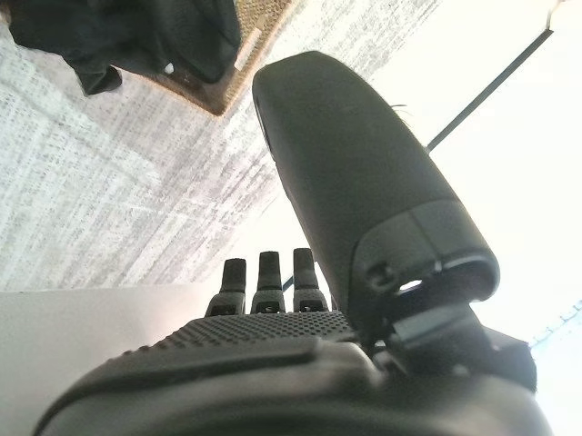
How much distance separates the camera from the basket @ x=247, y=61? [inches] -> 24.2in.
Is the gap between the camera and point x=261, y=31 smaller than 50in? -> Yes.
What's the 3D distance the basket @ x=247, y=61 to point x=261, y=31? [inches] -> 2.5in.
